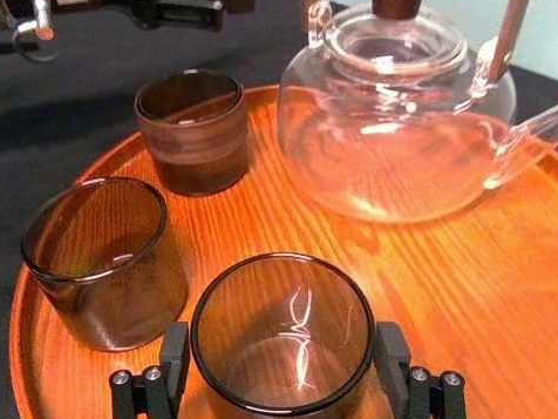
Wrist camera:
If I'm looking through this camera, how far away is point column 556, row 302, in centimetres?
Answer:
23.4 centimetres.
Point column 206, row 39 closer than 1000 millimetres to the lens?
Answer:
Yes.
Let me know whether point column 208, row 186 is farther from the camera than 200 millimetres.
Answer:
Yes.
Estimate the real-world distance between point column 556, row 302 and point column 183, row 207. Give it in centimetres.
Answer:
21.9 centimetres.
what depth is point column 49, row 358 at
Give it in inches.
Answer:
8.9 inches.
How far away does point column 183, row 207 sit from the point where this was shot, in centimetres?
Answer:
30.4 centimetres.
